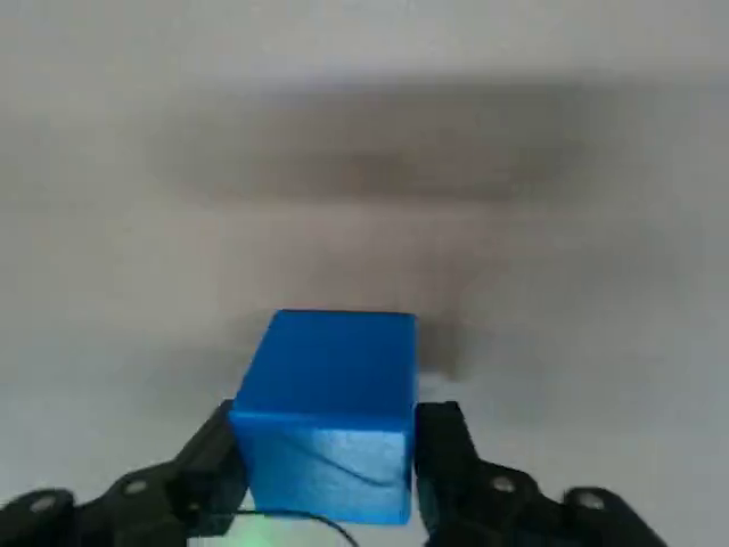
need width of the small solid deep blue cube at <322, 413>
1.9 inches

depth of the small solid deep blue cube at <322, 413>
4.5 inches

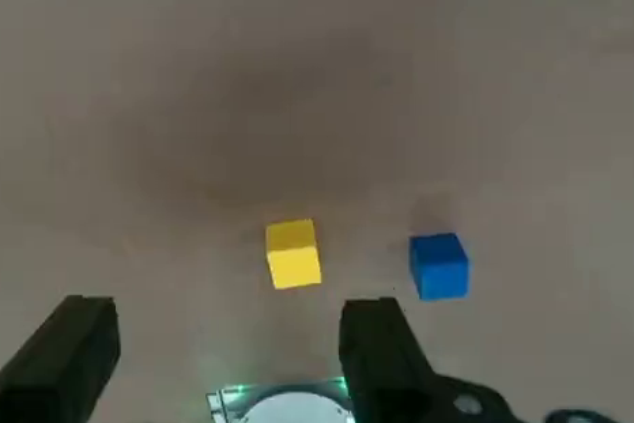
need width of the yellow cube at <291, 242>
2.0 inches

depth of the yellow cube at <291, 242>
20.8 inches

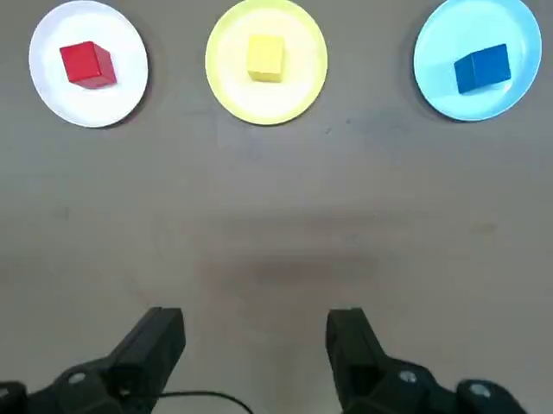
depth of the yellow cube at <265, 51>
18.3 inches

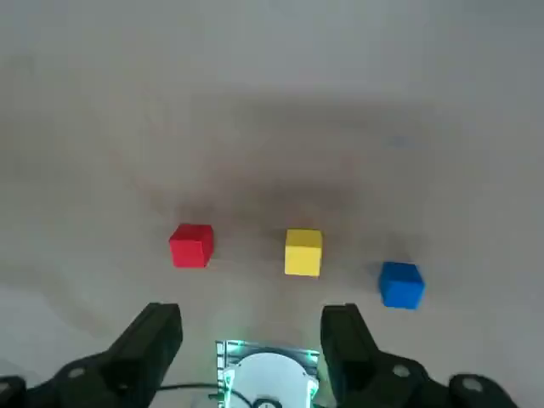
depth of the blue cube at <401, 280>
18.5 inches

